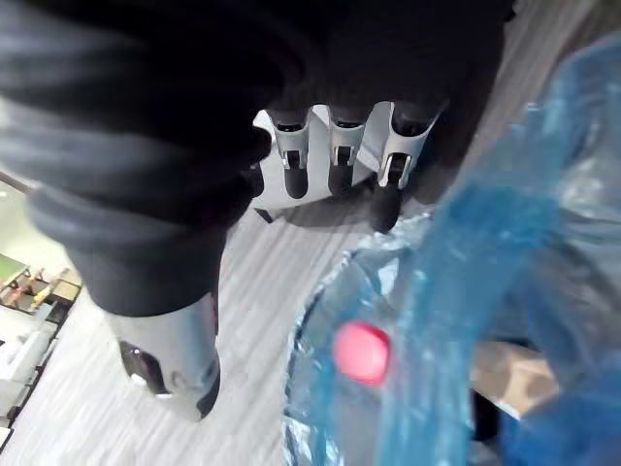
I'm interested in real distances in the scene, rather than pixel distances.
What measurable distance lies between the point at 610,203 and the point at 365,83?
13.2 centimetres

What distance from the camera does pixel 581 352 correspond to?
0.098 meters

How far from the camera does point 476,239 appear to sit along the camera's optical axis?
11.7 cm

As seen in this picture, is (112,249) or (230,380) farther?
(230,380)

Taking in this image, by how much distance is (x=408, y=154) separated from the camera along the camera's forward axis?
133 mm

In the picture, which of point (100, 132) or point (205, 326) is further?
point (205, 326)

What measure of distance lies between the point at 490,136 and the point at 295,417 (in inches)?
22.39

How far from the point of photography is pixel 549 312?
0.107 m

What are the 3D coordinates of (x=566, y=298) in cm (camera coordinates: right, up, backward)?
(9.7, -2.1, -10.7)

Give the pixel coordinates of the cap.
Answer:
[360,352]

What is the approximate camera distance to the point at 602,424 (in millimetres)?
89

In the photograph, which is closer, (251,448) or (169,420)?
(251,448)

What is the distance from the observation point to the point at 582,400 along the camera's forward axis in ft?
0.301

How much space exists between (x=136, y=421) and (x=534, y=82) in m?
1.362

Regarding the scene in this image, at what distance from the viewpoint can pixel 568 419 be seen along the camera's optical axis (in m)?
0.092

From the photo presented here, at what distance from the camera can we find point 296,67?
0.175ft

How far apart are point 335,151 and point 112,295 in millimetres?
129

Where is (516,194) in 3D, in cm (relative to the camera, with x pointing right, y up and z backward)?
(9.0, 2.0, -12.3)
